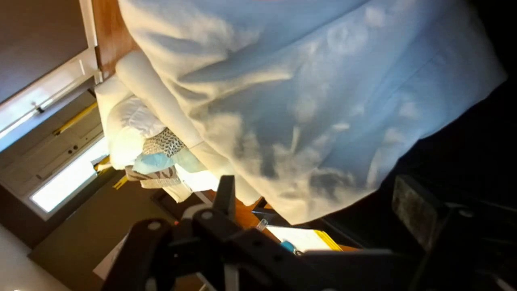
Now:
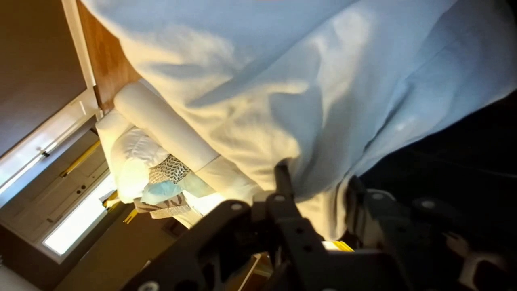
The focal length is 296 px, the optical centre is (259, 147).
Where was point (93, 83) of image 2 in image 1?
[95, 43]
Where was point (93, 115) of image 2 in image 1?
[92, 76]
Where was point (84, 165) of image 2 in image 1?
[78, 126]
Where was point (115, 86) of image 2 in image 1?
[117, 50]
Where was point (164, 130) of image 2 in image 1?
[163, 103]
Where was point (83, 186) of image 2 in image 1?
[75, 147]
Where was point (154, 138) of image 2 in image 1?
[152, 109]
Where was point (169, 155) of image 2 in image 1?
[166, 128]
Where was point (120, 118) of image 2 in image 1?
[120, 85]
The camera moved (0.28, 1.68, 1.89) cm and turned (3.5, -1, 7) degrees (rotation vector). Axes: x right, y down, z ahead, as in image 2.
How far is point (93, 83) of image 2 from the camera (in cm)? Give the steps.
Match in image 1: (95, 43)
Lens distortion: small
With the camera's turn undone = (95, 43) rotated by (-3.5, 1, -7) degrees = (94, 83)
Shift in x = 94 - 93 = 1 px, too small to triangulate
Depth ≈ 383.3 cm
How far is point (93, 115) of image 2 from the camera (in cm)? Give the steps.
Match in image 1: (92, 76)
Lens distortion: small
With the camera's turn undone = (92, 76) rotated by (-3.5, 1, -7) degrees = (94, 115)
Shift in x = 94 - 93 = 1 px, too small to triangulate
Depth ≈ 452.4 cm
